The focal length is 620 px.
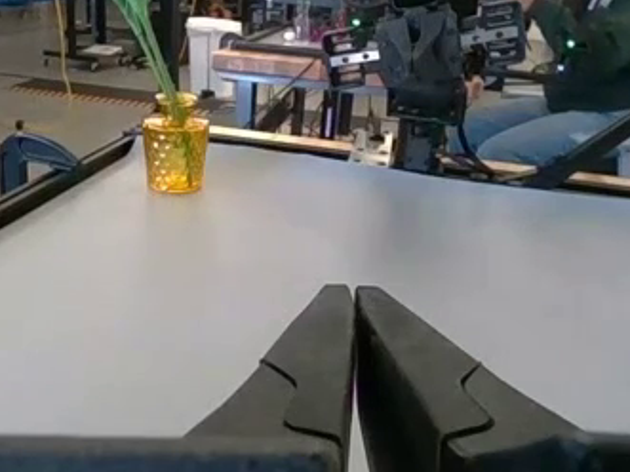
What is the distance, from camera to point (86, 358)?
15.31 inches

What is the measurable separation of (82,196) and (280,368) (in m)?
0.608

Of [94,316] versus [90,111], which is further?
[90,111]

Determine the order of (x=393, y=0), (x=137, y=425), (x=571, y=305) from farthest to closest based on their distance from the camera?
(x=393, y=0) > (x=571, y=305) > (x=137, y=425)

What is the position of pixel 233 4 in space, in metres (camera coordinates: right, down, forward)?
(-0.669, -1.888, 4.942)

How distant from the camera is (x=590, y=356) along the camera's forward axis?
1.437ft

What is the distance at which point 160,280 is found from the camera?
1.598ft

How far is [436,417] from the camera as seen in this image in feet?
0.210

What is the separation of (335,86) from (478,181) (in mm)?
256

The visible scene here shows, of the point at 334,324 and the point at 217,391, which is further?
the point at 217,391

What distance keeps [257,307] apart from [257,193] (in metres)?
0.235

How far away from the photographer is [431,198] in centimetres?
70.2

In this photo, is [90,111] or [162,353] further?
[90,111]

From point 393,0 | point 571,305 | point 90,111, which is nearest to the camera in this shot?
point 571,305

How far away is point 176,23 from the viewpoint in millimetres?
4543

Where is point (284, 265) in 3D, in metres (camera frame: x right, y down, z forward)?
(-0.026, 0.025, 0.528)

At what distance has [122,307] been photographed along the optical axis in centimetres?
44.8

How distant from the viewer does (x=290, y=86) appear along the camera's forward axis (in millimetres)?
1742

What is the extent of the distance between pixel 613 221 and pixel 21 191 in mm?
624

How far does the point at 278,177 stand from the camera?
2.380ft

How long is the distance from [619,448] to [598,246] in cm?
63.5

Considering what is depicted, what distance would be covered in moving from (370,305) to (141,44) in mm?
581

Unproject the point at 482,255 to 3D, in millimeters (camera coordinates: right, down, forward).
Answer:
(154, 18, 574)
